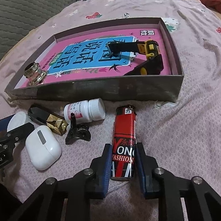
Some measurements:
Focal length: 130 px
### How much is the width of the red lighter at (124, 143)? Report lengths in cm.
roughly 2.1 centimetres

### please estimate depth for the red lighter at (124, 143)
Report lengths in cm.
roughly 11.2 centimetres

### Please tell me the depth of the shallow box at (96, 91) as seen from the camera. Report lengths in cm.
roughly 14.0 centimetres

